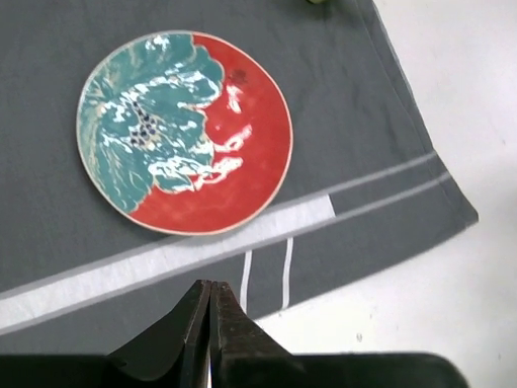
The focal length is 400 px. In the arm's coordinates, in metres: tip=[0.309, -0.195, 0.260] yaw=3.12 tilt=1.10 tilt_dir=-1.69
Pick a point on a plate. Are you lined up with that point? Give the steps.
Plate: at (185, 127)
Where the gripper would land if lowered vertically: (172, 310)
Gap right in the picture ~ 0.009 m
Gap up in the picture ~ 0.186 m
Picture right, in the arm's axes = (cos(yaw), sin(yaw)) = (cos(3.12), sin(3.12)) = (-1.000, 0.022)
Picture up, in the arm's axes = (-sin(yaw), cos(yaw)) = (-0.022, -1.000)
Move = gap right * picture right + gap up * picture up = 0.009 * (-1.000, 0.022) + 0.186 * (-0.022, -1.000) = (-0.013, -0.186) m
New position = tip + move = (0.309, -0.195) + (-0.013, -0.186) = (0.296, -0.381) m
Distance to move = sqrt((-0.013)**2 + (-0.186)**2) = 0.186 m
Lined up (within 0.02 m)? 0.186 >= 0.02, so no
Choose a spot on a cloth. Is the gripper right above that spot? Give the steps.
Cloth: at (53, 274)
Where the gripper would land if lowered vertically: (172, 310)
Gap right in the picture ~ -0.111 m
Gap up in the picture ~ 0.033 m
Picture right, in the arm's axes = (cos(yaw), sin(yaw)) = (cos(3.12), sin(3.12)) = (-1.000, 0.022)
Picture up, in the arm's axes = (-sin(yaw), cos(yaw)) = (-0.022, -1.000)
Move = gap right * picture right + gap up * picture up = -0.111 * (-1.000, 0.022) + 0.033 * (-0.022, -1.000) = (0.110, -0.035) m
New position = tip + move = (0.309, -0.195) + (0.110, -0.035) = (0.419, -0.230) m
Distance to move = sqrt(0.110**2 + (-0.035)**2) = 0.115 m
Lined up (within 0.02 m)? 0.115 >= 0.02, so no
